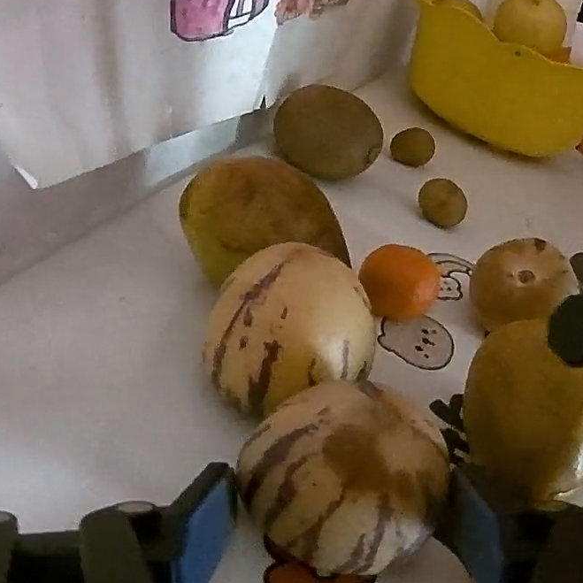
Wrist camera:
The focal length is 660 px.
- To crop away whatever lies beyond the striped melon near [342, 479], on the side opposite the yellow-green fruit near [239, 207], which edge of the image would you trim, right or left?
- Right.
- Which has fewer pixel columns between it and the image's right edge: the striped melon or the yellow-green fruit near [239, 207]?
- The striped melon.
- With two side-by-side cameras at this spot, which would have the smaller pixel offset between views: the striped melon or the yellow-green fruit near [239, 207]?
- The yellow-green fruit.
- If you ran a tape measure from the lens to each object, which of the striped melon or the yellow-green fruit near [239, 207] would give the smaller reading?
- The striped melon.
